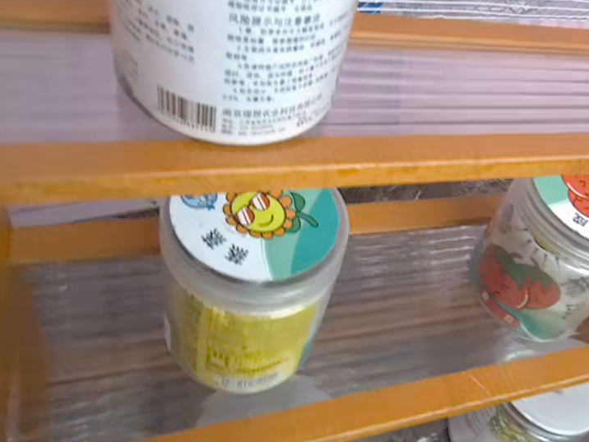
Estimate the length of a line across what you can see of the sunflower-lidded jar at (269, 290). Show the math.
True span ≈ 7.3 cm
Endpoints: (165, 296), (331, 288)
Span in pixels = sqrt((331 - 165)^2 + (296 - 288)^2) = 166 px
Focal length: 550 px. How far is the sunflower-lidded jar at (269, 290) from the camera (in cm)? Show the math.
Distance = focal length * true span / span in pixels = 550 * 7.3 / 166 = 24.2 cm
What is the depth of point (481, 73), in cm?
27.0
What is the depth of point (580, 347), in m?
0.35
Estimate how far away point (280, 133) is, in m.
0.20
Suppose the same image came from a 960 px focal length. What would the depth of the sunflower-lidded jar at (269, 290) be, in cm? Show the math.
Distance = focal length * true span / span in pixels = 960 * 7.3 / 166 = 42.2 cm
